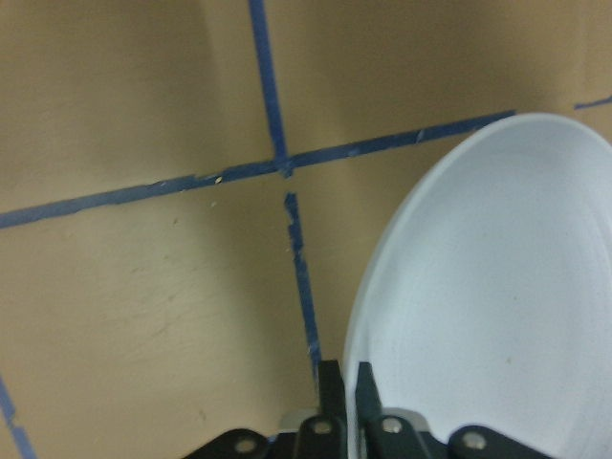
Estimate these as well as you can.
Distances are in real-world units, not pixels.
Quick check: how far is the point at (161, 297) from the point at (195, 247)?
Roughly 4.8 cm in a straight line.
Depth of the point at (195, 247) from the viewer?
32.9 cm from the camera.
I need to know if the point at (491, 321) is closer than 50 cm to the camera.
yes
